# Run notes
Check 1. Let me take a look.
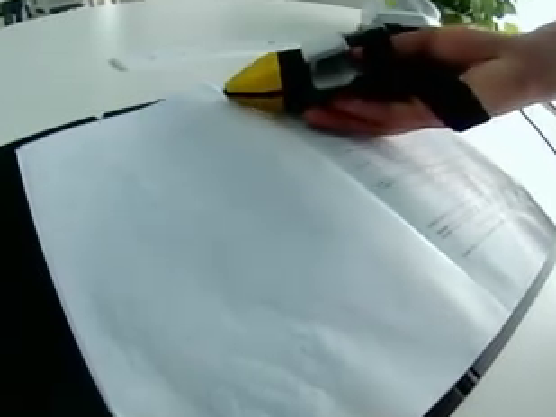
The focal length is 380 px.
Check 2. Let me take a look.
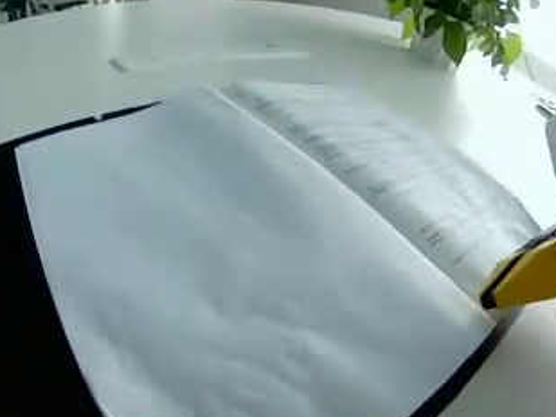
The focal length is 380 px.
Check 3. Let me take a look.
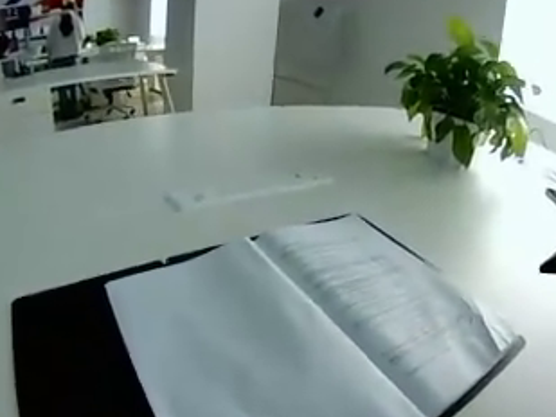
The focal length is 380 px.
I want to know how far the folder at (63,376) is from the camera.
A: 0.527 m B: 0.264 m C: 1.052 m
B: 0.264 m
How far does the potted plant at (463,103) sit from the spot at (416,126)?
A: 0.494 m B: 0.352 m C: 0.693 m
A: 0.494 m
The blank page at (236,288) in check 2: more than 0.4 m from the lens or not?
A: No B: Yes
A: No
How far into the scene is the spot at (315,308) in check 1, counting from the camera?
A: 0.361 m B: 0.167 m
B: 0.167 m
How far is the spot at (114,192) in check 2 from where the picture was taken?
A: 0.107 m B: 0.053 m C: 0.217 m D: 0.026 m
C: 0.217 m
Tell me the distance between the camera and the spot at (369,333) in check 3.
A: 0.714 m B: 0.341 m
B: 0.341 m
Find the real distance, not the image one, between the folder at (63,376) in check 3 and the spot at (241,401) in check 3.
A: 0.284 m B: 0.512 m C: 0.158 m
C: 0.158 m
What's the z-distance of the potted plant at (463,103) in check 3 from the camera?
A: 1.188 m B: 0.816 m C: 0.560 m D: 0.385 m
B: 0.816 m
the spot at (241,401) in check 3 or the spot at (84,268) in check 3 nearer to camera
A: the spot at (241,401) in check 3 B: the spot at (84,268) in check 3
A: the spot at (241,401) in check 3
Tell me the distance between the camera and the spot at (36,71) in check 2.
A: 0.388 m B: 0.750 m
A: 0.388 m
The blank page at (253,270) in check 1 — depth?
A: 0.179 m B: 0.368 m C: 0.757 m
A: 0.179 m
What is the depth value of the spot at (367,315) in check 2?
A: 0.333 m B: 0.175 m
B: 0.175 m
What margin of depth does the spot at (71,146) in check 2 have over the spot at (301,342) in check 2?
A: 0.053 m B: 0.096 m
B: 0.096 m
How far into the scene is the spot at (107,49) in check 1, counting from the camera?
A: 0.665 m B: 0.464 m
B: 0.464 m
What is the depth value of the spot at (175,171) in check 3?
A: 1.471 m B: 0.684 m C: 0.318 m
B: 0.684 m
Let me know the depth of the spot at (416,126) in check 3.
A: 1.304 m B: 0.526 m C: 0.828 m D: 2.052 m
A: 1.304 m
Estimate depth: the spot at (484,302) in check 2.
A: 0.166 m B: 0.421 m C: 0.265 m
A: 0.166 m
